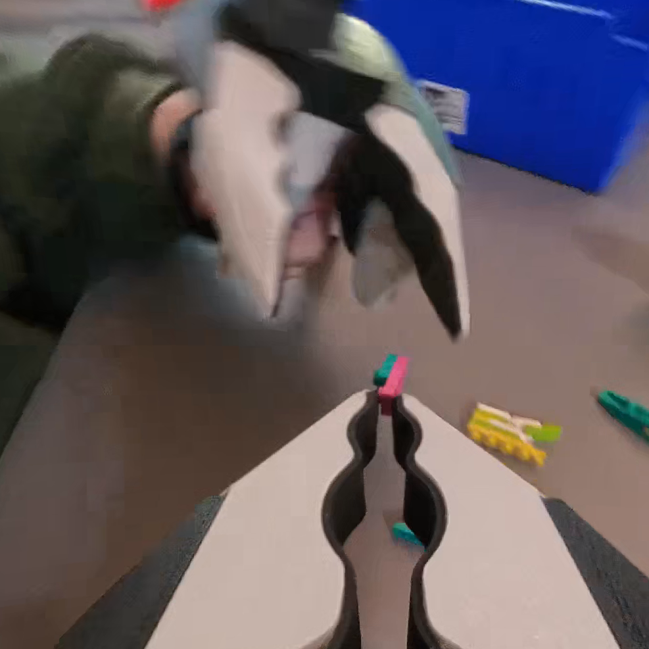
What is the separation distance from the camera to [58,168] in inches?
12.03

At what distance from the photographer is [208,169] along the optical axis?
17.3 centimetres

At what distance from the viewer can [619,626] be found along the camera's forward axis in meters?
0.06

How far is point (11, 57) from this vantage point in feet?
1.07

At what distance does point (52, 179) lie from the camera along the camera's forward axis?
0.31 meters

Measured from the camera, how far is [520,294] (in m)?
0.31

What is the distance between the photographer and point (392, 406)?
0.13 metres

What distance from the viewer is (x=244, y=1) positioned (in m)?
0.22
